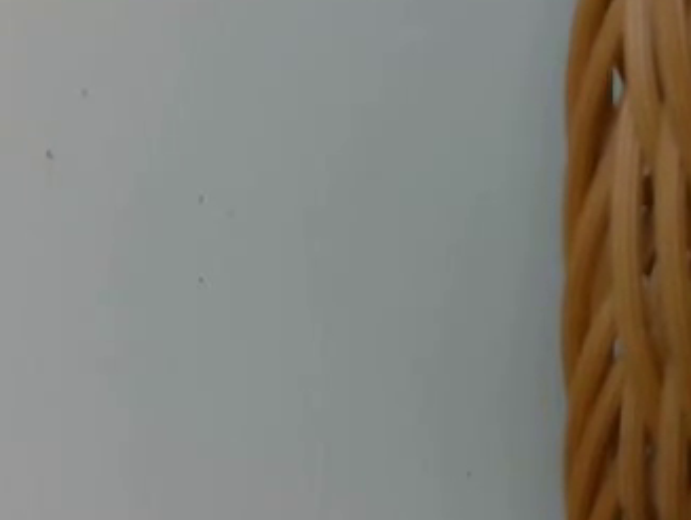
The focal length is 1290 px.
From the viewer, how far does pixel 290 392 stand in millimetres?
261

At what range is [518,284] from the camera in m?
0.29

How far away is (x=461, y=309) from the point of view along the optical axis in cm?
28.4

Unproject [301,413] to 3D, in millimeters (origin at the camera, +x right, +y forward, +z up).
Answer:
(-9, 262, -31)

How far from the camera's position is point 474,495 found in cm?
28.4

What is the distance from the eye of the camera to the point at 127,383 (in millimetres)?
243

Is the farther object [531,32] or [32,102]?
[531,32]

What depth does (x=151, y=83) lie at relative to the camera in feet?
0.82

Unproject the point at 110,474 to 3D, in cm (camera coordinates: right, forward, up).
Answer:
(-4.4, 24.1, -4.0)

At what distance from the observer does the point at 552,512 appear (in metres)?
0.30

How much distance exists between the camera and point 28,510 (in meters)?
0.23

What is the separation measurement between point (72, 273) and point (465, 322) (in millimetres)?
90

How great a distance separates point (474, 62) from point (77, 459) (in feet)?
0.40

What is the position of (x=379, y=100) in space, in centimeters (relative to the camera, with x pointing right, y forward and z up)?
(0.7, 27.5, 3.3)

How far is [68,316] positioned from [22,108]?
1.49 inches

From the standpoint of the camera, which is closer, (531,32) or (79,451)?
(79,451)

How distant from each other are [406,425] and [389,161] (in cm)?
5.6

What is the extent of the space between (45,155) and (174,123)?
26 mm

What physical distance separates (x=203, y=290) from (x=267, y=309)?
0.01 m

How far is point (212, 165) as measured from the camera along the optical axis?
254 millimetres
